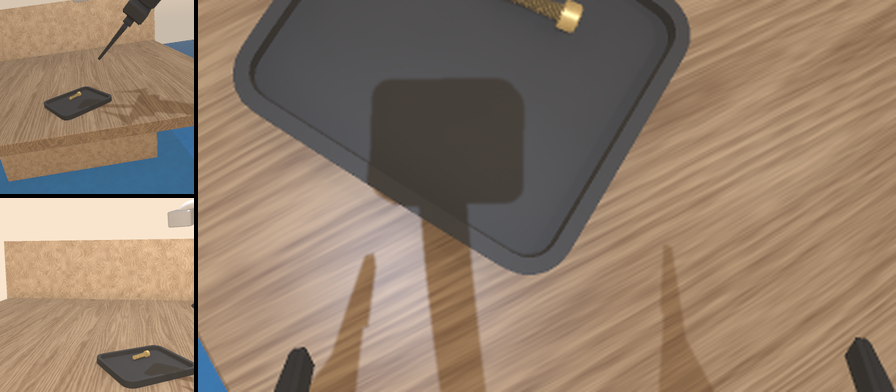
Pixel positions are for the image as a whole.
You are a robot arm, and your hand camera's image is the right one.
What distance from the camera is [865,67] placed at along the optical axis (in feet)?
0.959

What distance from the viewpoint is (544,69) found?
0.255 metres

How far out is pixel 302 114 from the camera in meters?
0.235

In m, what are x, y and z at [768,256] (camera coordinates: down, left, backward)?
(0.027, -0.101, -0.276)

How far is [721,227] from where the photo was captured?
272mm

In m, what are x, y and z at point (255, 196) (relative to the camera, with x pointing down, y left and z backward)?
(-0.001, 0.115, -0.233)

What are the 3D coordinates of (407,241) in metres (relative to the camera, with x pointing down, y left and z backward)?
(0.017, 0.055, -0.245)

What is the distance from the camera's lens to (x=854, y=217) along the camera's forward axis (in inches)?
11.30

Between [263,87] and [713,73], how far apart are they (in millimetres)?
191

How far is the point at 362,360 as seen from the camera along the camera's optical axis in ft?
0.784

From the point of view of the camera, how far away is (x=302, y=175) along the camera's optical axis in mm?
237

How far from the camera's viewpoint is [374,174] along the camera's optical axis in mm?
231

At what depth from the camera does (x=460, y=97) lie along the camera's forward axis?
0.248 m
